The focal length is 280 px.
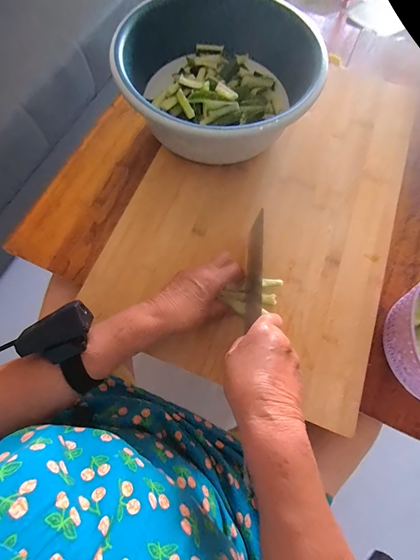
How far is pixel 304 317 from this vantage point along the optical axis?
0.387 metres

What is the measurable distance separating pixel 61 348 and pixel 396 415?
1.392 ft

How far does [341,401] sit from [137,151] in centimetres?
49.9

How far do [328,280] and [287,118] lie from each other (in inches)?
8.90

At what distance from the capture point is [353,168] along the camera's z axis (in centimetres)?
46.6

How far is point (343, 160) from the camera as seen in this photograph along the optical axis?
0.471 metres

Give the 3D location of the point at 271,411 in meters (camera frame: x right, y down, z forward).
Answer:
(0.050, 0.107, 0.229)

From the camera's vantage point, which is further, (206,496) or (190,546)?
(206,496)

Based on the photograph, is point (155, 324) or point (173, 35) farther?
point (173, 35)

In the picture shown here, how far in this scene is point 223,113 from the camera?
42.7 centimetres

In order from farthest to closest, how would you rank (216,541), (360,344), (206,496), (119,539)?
(360,344), (206,496), (216,541), (119,539)

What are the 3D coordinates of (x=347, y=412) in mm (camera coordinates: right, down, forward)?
(171, 165, 349)

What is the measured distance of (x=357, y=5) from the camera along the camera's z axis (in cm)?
66.8

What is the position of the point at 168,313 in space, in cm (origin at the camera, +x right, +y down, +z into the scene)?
(-4.6, 3.7, 31.0)

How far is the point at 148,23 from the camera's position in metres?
0.435

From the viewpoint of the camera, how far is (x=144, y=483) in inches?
9.62

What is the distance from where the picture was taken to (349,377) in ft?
1.193

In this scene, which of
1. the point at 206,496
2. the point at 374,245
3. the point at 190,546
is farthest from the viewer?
the point at 374,245

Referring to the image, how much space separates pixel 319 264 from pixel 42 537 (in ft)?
1.315

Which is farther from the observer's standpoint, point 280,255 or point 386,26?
point 386,26

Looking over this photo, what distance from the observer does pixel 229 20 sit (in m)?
0.476

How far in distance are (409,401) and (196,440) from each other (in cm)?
28.5

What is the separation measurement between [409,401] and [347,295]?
0.156 metres
